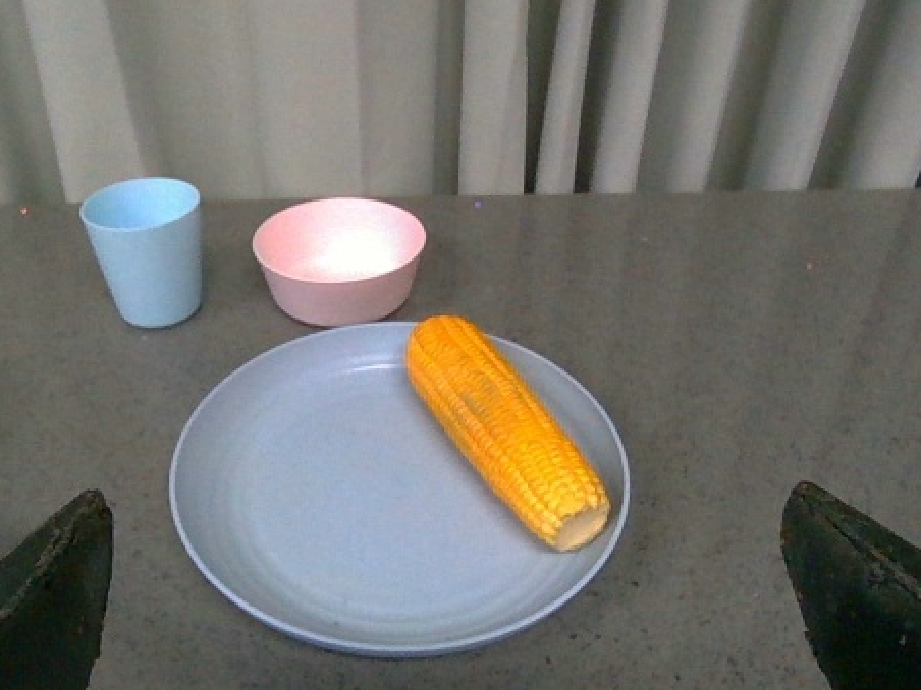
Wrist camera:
Is a rightward move in the image the correct choice for getting from the corn to the blue cup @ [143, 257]?
Answer: no
If the box drawn around the corn is expanded until it covers the blue cup too, which vertical edge of the box stays where it was, the left or right one?
Answer: right
